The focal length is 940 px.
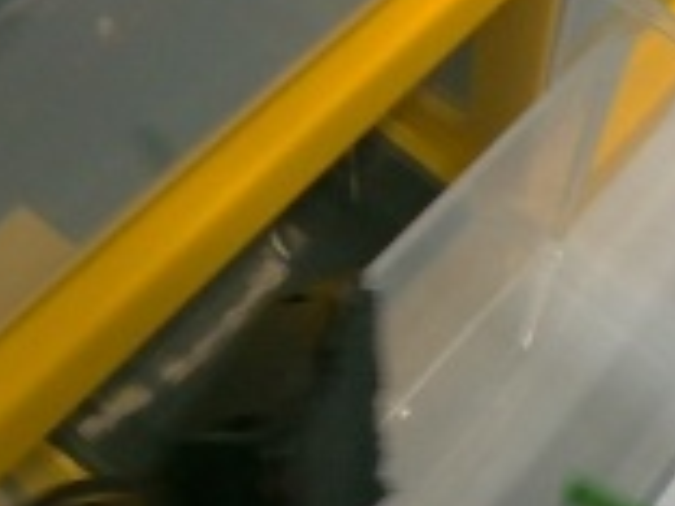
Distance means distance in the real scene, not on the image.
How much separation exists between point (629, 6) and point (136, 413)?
14.0 centimetres

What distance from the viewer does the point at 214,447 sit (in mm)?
76

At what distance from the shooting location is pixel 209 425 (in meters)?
0.078

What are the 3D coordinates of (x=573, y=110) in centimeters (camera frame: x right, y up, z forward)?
(4.0, 2.4, 15.8)

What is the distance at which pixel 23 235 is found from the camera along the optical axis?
0.105 meters

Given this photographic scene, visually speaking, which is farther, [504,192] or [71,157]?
[504,192]

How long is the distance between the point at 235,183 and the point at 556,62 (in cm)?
8.1

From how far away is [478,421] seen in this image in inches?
8.77

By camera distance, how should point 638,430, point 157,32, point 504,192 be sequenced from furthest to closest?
point 638,430 > point 504,192 > point 157,32

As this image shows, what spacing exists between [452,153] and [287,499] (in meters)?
0.156

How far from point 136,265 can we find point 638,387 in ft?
0.487

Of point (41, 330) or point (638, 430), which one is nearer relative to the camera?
point (41, 330)

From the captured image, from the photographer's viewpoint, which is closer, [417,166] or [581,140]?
[581,140]

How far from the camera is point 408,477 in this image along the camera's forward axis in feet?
0.716

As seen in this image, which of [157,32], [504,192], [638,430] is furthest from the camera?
[638,430]

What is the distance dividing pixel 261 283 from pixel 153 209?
119mm

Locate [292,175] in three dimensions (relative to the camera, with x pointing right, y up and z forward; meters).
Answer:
(-0.005, 0.010, 0.126)

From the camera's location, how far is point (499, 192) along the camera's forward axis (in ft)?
0.522

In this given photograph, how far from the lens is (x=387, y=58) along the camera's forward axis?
128 mm

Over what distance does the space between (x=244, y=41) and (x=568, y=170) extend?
9.4cm

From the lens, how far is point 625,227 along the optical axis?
24.3 cm

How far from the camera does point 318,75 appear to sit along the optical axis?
0.125m

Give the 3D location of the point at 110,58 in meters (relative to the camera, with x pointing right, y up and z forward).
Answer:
(-0.022, 0.019, 0.099)
